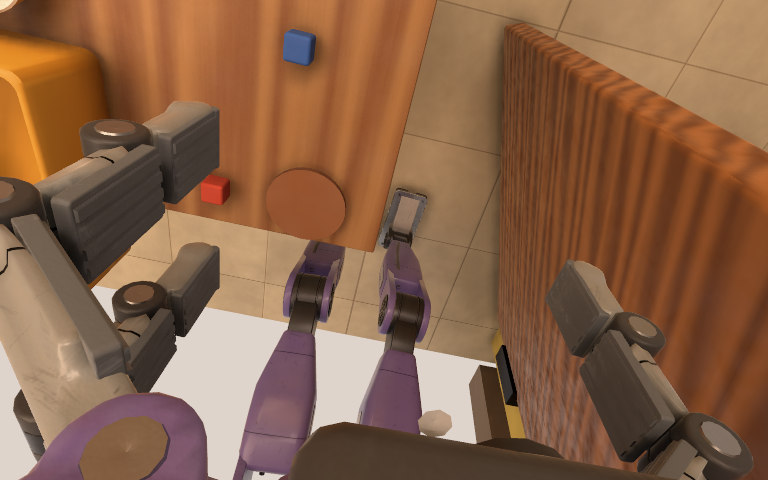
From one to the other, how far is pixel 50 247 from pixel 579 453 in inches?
29.95

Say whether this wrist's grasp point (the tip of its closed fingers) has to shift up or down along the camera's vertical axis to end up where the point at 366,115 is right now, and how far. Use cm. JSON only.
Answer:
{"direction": "up", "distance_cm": 11.4}

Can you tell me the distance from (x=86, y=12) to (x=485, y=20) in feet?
2.779

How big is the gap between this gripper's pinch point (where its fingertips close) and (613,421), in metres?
0.087

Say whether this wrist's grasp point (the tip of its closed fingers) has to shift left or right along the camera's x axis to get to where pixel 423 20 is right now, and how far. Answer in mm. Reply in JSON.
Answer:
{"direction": "right", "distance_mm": 28}

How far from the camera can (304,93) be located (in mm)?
364

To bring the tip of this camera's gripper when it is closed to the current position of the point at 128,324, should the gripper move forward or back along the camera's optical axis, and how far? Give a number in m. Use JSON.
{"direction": "back", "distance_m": 0.034}

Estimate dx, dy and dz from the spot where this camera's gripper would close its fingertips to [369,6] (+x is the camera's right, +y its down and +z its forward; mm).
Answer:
(-15, -186, 169)

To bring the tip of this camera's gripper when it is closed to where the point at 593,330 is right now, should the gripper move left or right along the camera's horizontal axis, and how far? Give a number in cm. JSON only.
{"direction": "right", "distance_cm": 6.4}

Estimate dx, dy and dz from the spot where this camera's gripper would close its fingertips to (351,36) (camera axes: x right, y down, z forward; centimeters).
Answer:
(-3.0, -16.8, 18.2)

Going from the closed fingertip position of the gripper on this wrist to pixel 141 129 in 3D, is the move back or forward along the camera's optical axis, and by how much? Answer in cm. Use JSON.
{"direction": "back", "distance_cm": 5.2}

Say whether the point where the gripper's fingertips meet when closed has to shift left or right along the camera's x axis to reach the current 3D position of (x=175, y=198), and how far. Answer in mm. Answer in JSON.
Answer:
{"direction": "left", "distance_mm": 61}

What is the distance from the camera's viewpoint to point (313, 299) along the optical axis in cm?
78.4

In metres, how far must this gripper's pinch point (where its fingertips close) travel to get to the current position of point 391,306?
0.654

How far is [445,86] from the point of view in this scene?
3.420ft

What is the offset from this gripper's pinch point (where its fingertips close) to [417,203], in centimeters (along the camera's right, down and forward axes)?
(9.5, -10.9, 105.0)

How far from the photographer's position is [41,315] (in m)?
0.054

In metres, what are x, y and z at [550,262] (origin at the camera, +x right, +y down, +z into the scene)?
(0.293, 0.040, 0.723)

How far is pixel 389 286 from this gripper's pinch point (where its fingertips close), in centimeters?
70.1

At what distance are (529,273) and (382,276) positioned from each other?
32.9cm
